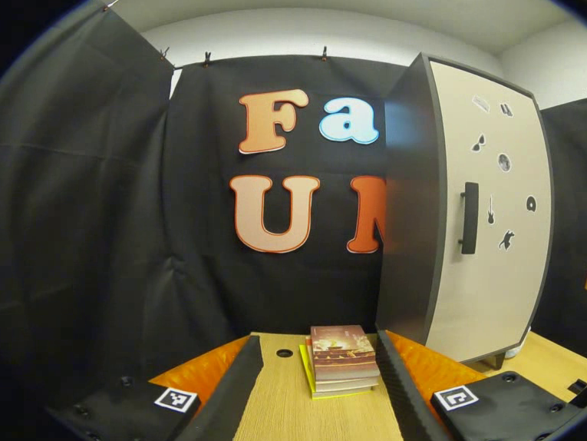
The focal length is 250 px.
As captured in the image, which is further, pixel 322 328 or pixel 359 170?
pixel 359 170

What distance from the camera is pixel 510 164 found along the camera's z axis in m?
0.37

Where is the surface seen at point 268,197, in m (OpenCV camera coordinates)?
(-0.094, -0.097, 0.923)

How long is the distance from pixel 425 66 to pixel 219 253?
979 millimetres

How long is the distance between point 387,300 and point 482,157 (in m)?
0.52

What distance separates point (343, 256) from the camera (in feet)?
2.95

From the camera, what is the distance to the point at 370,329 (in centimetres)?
89.8

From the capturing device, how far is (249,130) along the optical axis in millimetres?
928

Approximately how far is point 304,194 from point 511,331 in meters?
0.87

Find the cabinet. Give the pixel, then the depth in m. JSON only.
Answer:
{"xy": [465, 215], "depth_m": 0.356}

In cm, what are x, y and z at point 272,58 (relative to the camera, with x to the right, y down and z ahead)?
(-12.6, -88.1, 93.2)

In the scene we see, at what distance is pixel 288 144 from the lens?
3.022 feet

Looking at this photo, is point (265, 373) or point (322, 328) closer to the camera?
point (265, 373)

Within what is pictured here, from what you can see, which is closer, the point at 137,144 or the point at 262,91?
the point at 137,144

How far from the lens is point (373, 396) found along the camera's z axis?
47.7 cm

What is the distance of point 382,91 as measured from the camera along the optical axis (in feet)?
2.98

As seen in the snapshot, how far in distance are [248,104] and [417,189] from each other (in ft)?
2.65

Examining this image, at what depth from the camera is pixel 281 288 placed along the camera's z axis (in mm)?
931
